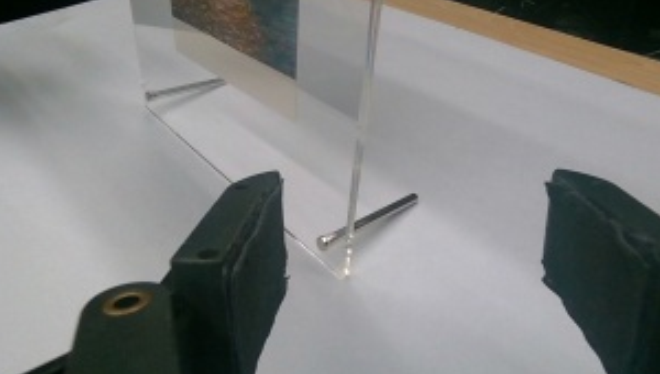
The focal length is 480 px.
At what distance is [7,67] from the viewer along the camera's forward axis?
1.544 ft

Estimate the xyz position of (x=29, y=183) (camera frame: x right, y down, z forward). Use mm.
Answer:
(-195, -2, 330)

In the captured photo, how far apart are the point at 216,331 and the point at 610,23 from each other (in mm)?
1951

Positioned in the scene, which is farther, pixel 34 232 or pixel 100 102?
pixel 100 102

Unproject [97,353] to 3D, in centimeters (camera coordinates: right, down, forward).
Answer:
(-2.7, 1.9, 5.9)

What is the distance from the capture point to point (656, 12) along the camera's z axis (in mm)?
1624

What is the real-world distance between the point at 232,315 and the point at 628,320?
58mm

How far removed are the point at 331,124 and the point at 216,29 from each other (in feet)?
0.36

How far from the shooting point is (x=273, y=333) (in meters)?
0.23

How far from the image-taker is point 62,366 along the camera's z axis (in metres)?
0.07

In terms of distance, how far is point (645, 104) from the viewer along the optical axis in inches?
13.36

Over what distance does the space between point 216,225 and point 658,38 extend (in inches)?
83.00

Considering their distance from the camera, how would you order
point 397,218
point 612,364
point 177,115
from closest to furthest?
point 612,364 < point 397,218 < point 177,115

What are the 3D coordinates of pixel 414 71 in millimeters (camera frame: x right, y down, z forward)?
(73, -99, 402)

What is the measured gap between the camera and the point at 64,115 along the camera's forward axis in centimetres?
39.3

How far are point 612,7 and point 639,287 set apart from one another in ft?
6.28

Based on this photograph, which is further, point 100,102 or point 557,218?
point 100,102

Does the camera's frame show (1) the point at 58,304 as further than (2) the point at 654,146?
No

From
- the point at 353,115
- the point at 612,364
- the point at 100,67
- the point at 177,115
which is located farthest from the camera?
the point at 100,67

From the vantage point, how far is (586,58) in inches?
16.89

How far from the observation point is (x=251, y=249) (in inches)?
3.09

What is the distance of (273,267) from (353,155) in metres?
0.12

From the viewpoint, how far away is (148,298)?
68mm
